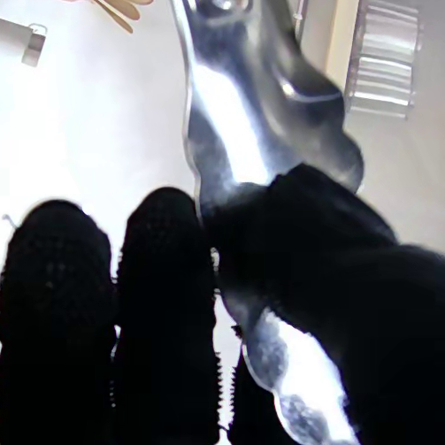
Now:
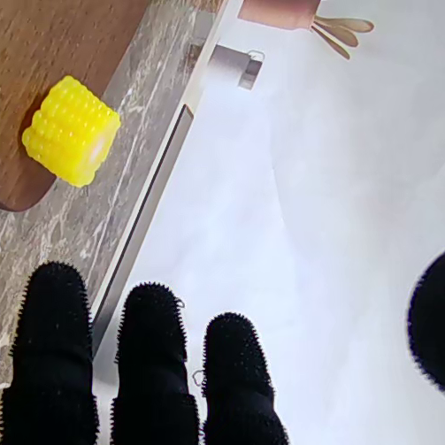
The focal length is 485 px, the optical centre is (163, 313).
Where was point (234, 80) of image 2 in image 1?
[18, 56]
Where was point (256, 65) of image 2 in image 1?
[39, 39]
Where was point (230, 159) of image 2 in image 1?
[21, 144]
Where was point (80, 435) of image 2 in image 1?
on the gripper
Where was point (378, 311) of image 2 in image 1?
hidden
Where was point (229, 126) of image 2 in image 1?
[16, 107]
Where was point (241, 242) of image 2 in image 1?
hidden
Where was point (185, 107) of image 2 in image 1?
out of view
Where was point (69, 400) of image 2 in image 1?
on the gripper
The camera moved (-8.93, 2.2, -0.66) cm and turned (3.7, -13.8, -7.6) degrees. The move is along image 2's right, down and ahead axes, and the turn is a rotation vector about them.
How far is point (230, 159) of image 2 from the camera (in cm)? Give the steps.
Match in image 1: (21, 144)
Lens distortion: small
Corrected for the turn = (21, 144) rotated by (-3.7, 13.8, 7.6) degrees = (163, 175)
Disparity in x = 163 - 230 = -67 px
Pixels from centre = 163 - 163 = 0 px
Depth = (focal length * move right - pixels from centre * move ahead) / disparity = (485 * (-8.93) - 0 * (-0.66)) / (-67) = (-4331.05 - 0) / (-67) = -4331.05 / (-67) = 64.6 cm
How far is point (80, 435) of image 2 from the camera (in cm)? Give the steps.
Match in image 1: it moves with the camera, so can't triangulate
Estimated depth ≈ 9.2 cm
